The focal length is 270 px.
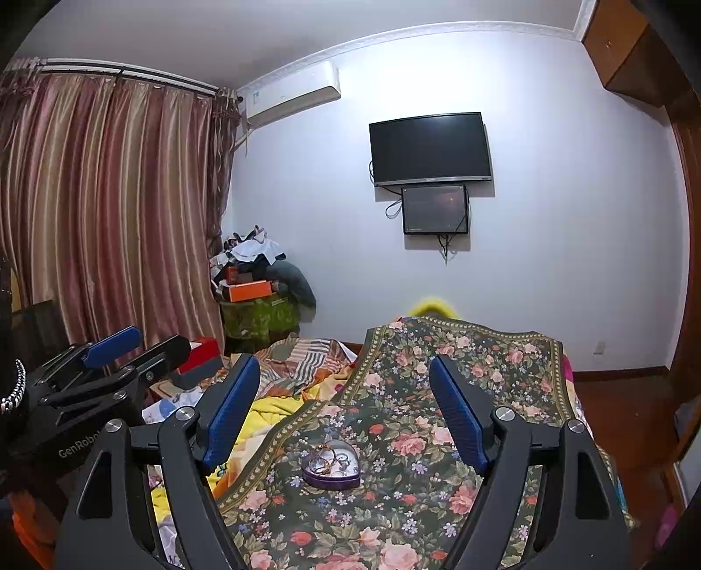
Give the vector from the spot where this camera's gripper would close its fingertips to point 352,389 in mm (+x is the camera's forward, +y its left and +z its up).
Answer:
(625, -30, -253)

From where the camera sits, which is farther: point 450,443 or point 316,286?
point 316,286

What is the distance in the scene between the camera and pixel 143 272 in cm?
146.8

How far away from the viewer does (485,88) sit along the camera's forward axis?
1177 millimetres

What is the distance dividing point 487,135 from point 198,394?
1.98 m

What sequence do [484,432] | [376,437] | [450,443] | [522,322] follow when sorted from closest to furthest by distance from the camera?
[484,432]
[450,443]
[376,437]
[522,322]

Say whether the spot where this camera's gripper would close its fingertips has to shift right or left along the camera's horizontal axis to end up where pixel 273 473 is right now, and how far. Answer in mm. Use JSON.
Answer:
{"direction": "left", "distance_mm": 126}

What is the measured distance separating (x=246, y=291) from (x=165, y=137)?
4.568ft

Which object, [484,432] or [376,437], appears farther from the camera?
[376,437]

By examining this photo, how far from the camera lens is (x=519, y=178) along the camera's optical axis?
4.086ft

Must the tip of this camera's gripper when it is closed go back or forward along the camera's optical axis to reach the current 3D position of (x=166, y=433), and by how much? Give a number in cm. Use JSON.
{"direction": "back", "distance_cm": 6.2}

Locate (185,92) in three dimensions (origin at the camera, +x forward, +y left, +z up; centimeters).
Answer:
(155.8, 132.7, 168.2)

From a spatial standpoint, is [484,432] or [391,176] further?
[391,176]

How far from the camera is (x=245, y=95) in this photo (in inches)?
74.98

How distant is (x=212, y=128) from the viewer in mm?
1862

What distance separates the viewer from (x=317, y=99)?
5.455ft

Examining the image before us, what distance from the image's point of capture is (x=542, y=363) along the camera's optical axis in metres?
0.71

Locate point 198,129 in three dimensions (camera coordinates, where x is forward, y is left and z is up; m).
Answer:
(1.763, 1.215, 1.359)

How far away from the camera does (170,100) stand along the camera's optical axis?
1.45 meters

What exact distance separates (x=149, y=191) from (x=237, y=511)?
1.99 meters

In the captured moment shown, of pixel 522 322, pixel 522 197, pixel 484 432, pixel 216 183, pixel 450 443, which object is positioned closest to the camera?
pixel 484 432

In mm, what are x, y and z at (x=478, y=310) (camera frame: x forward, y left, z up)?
(1532, -852, -127)

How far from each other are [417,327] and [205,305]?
1523 millimetres

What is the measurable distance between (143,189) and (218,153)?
0.76 meters

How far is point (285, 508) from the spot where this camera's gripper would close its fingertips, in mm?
358

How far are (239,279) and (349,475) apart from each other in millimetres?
1574

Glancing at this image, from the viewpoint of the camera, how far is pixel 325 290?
6.502 feet
